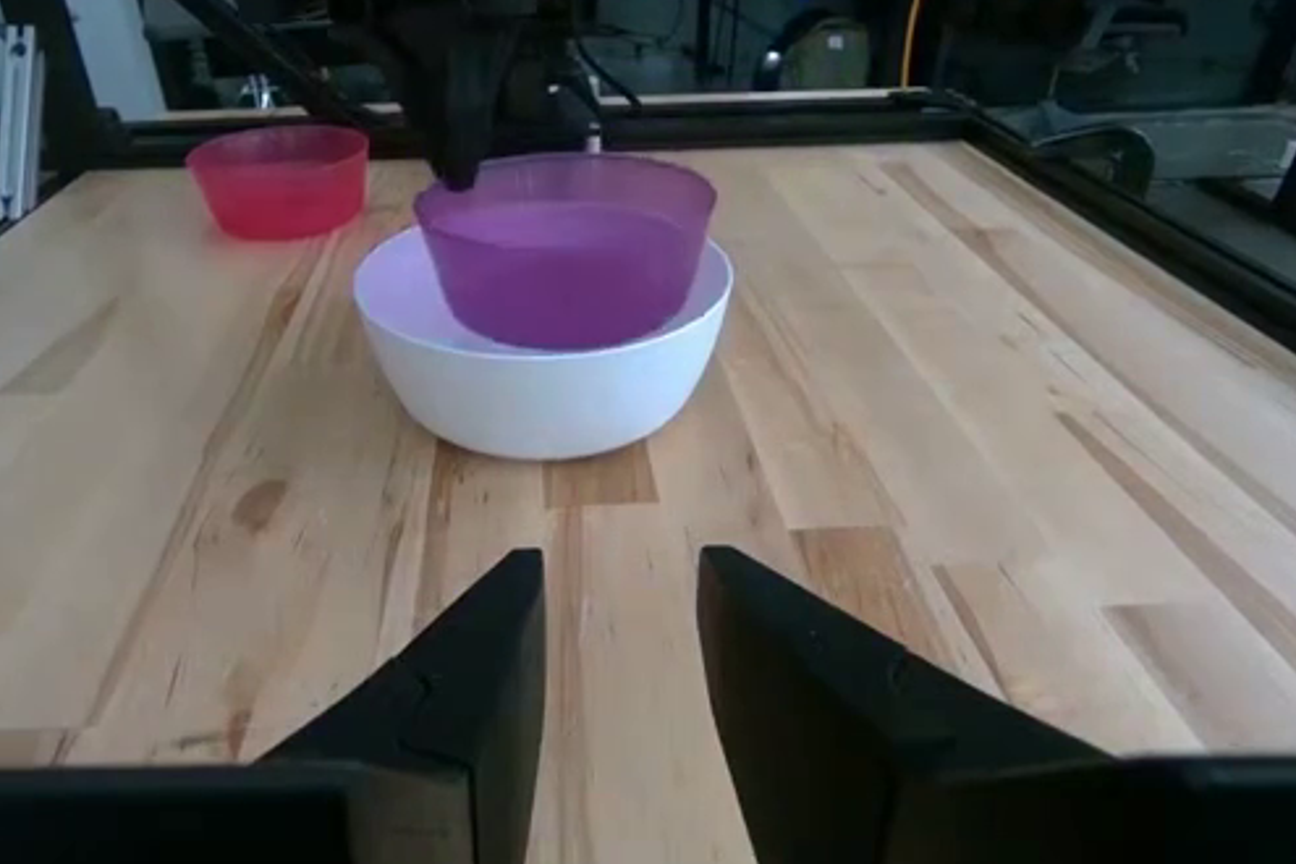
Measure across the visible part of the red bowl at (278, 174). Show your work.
Actual span ≈ 10.6 cm
Edge pixels: (197, 183), (365, 183)
Span in pixels = 365 - 197 = 168 px
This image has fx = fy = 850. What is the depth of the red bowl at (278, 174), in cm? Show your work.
Depth = focal length × actual span / span in pixels = 850 × 10.6 / 168 = 53.6 cm
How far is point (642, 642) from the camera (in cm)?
27.2
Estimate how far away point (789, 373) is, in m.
0.41
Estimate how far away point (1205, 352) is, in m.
0.41
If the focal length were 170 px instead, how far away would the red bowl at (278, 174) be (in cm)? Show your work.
Depth = focal length × actual span / span in pixels = 170 × 10.6 / 168 = 10.7 cm
